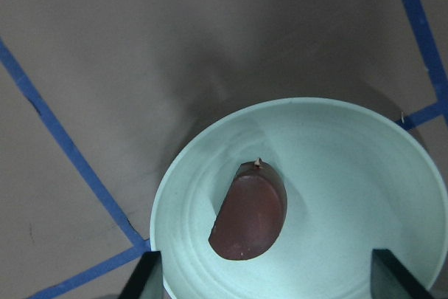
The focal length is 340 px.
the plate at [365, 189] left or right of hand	right
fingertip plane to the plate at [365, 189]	8.0 centimetres
